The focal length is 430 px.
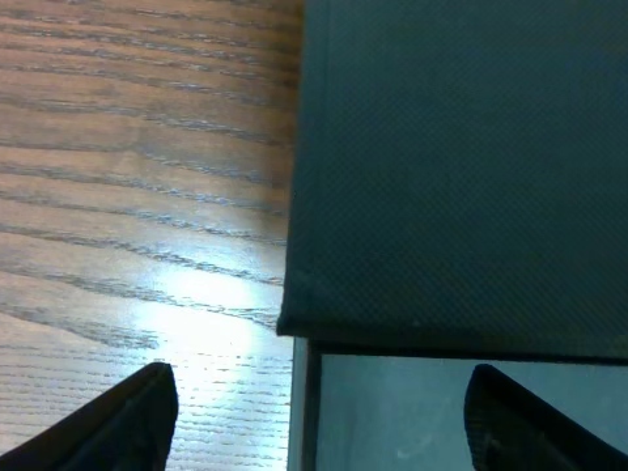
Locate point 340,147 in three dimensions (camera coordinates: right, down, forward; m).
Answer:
(0.006, -0.021, 0.101)

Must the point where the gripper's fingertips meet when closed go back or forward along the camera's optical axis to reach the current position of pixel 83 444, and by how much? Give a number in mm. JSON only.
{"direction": "back", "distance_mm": 33}

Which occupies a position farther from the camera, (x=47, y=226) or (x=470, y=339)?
(x=47, y=226)

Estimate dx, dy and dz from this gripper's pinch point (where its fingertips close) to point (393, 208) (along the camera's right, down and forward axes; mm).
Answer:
(18, -40, 1)

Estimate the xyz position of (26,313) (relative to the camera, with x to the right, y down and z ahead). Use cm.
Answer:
(-10.1, 2.7, 14.9)

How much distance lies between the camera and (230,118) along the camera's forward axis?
0.429 feet

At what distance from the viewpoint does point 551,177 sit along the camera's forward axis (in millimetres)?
106

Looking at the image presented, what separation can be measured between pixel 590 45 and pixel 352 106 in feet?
0.225

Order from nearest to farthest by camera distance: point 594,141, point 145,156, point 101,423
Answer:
point 101,423 < point 594,141 < point 145,156

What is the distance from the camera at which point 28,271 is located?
5.69 inches

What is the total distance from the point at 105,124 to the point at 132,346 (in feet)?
0.250

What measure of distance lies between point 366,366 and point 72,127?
0.120 meters

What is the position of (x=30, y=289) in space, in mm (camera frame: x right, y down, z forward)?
(-98, 19, 146)

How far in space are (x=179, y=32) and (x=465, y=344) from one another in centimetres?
11.5

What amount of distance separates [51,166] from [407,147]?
0.364 feet

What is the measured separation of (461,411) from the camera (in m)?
0.146

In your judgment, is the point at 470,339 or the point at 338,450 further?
the point at 338,450

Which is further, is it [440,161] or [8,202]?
[8,202]

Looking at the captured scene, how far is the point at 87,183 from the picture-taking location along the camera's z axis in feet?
0.448

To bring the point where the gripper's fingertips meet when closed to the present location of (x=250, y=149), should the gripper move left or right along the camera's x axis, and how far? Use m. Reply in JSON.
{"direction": "left", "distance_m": 0.020}

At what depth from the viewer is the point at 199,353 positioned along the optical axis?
5.98 inches

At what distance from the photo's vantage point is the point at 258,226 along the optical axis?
14.0cm

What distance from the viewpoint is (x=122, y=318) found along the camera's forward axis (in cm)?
14.9

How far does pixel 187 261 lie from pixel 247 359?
0.041 metres

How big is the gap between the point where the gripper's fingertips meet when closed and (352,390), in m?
0.052

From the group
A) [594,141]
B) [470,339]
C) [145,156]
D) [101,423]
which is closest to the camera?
[101,423]

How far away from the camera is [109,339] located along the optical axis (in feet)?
0.495
